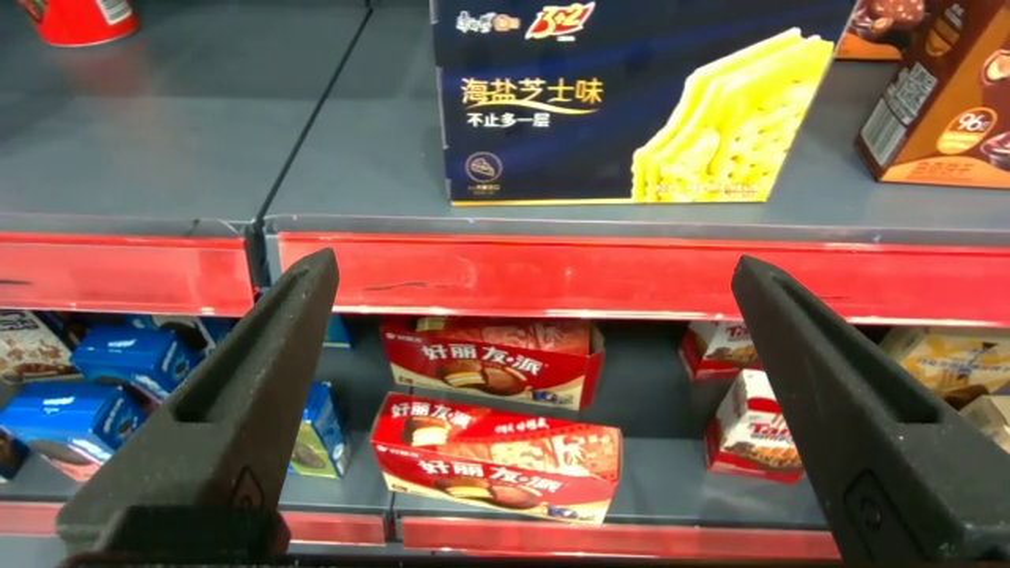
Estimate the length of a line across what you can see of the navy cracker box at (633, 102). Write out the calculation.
Physical size: about 15.9 cm
Opposite edges: (442, 102), (810, 102)
Size in pixels = 810 - 442 = 368 px
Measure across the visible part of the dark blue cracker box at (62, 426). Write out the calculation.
Physical size: about 8.9 cm
Opposite edges: (39, 452), (101, 385)
Size in pixels = sqrt((101 - 39)^2 + (452 - 385)^2) = 91 px
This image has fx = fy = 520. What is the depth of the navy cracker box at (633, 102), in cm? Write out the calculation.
Distance from the camera = focal length * physical size / size in pixels = 520 * 15.9 / 368 = 22.5 cm
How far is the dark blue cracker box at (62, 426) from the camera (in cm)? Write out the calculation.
Distance from the camera = focal length * physical size / size in pixels = 520 * 8.9 / 91 = 50.9 cm
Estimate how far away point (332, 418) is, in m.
0.573
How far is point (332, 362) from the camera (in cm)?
68.5
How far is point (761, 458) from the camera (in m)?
0.561
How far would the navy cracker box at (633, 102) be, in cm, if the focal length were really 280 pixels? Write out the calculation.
Distance from the camera = focal length * physical size / size in pixels = 280 * 15.9 / 368 = 12.1 cm
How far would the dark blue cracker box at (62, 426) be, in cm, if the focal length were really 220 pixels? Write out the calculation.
Distance from the camera = focal length * physical size / size in pixels = 220 * 8.9 / 91 = 21.5 cm
